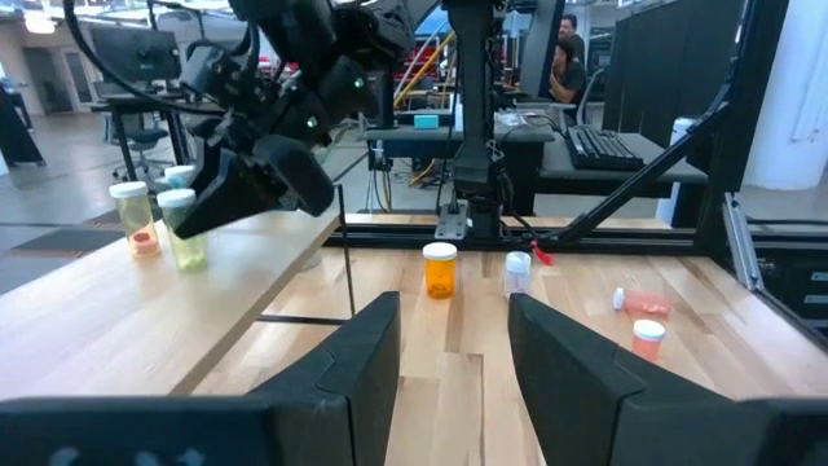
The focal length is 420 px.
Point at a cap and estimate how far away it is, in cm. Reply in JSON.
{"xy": [437, 251], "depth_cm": 55.5}
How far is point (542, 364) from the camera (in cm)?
8.2
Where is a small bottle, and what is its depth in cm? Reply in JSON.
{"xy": [127, 193], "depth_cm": 35.0}
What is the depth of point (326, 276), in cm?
63.5
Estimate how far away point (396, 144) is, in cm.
103.2
